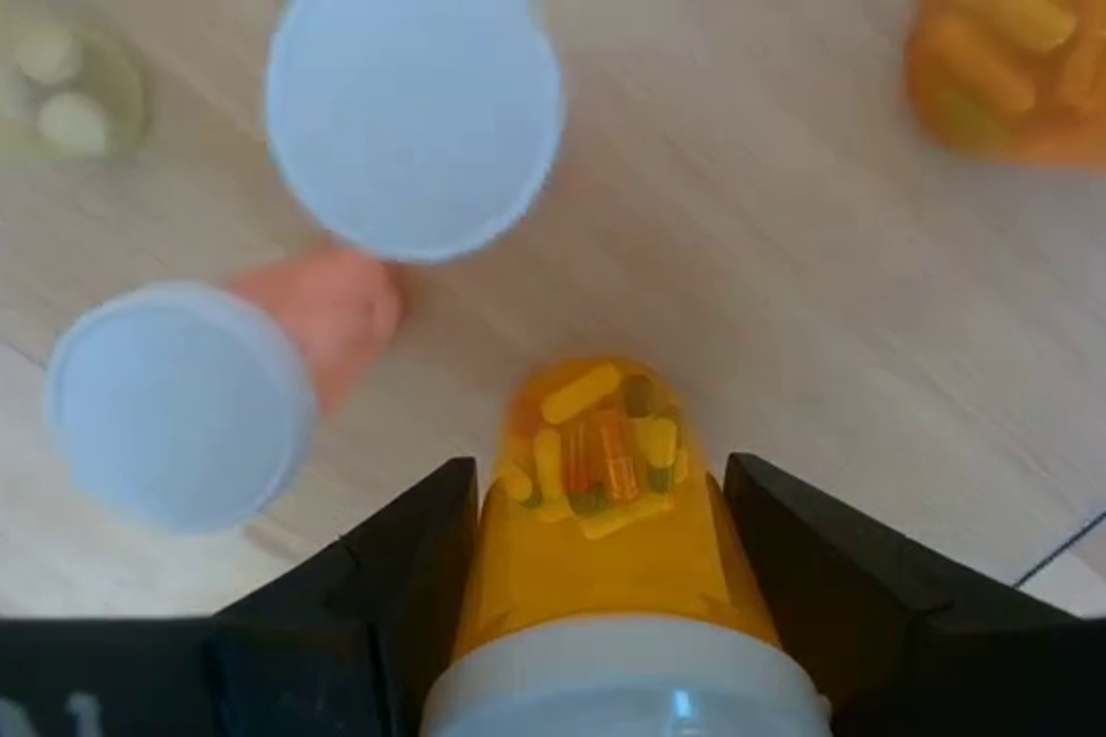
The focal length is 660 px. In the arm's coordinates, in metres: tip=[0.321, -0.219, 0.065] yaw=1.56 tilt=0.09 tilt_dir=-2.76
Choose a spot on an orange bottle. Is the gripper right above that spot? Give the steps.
Orange bottle: at (594, 537)
Where the gripper would land: (599, 485)
Offset right in the image ≈ -0.002 m
Offset up in the image ≈ 0.009 m (as if seen from straight overhead; perspective puts the point's pixel below the landing spot)
Image right, in the arm's axes = (cos(yaw), sin(yaw)) = (cos(1.56), sin(1.56)) = (0.011, 1.000)
Image up, in the arm's axes = (-sin(yaw), cos(yaw)) = (-1.000, 0.011)
Move = offset right × image right + offset up × image up = -0.002 × (0.011, 1.000) + 0.009 × (-1.000, 0.011) = (-0.009, -0.002) m
Target = tip + move = (0.321, -0.219) + (-0.009, -0.002) = (0.312, -0.221) m
Length of the move = √((-0.009)² + (-0.002)²) = 0.009 m
Lined up (within 0.02 m)? 0.009 < 0.02, so yes
